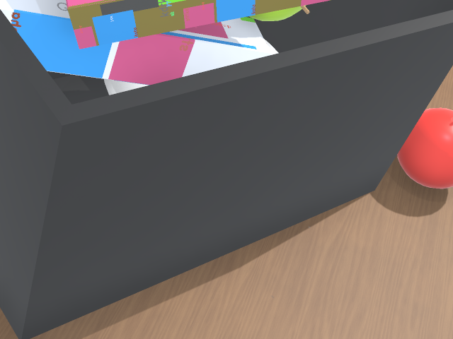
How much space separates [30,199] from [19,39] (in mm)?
75

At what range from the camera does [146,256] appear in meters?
0.452

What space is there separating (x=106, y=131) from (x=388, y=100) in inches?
8.88

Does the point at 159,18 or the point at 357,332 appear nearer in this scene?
the point at 159,18

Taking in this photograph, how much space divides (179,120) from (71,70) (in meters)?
0.131

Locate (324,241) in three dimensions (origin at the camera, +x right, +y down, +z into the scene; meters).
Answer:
(0.070, 0.051, 0.556)

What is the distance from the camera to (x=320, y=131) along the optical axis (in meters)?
0.473

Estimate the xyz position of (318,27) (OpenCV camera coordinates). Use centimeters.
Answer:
(7.0, -10.8, 59.5)

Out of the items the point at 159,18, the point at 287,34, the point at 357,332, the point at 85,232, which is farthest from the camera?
the point at 287,34

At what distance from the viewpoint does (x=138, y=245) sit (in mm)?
436

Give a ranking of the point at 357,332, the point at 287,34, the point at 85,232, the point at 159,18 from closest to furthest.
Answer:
the point at 85,232 → the point at 159,18 → the point at 357,332 → the point at 287,34

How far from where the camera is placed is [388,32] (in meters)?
0.444

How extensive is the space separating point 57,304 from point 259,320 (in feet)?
0.431

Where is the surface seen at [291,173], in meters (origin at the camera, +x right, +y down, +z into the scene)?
(0.041, 0.002, 0.490)

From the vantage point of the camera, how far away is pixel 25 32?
448mm

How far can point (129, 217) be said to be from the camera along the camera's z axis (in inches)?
16.03

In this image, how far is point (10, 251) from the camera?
0.407 m

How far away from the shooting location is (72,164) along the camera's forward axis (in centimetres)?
34.3

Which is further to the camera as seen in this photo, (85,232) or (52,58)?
(52,58)

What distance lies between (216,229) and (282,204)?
5.6 centimetres

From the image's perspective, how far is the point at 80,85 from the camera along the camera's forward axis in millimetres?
592

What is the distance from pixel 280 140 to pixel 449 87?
1.152ft

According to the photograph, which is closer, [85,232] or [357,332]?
[85,232]
